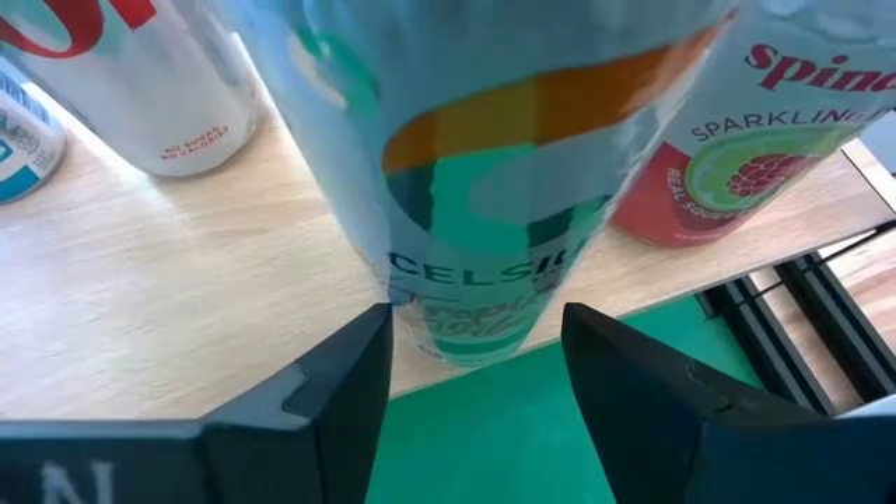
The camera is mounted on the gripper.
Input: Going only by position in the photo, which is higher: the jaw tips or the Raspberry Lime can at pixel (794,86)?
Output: the Raspberry Lime can at pixel (794,86)
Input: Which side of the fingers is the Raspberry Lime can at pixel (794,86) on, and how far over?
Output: 63 millimetres to the right
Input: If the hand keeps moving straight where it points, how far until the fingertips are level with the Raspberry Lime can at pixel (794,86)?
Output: 6 millimetres
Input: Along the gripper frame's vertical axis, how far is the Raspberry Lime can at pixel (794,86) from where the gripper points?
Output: 55 millimetres up
